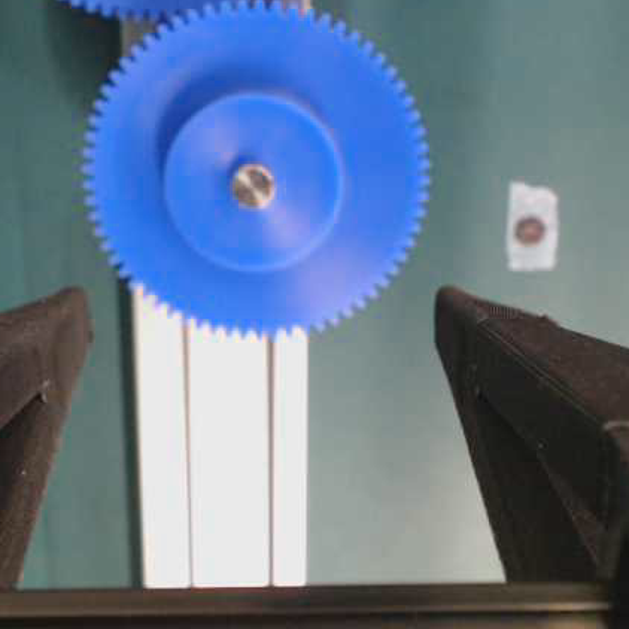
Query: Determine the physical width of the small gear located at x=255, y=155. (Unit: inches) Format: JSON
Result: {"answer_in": 3.9}
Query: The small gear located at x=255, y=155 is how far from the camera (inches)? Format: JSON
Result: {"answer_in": 10.4}
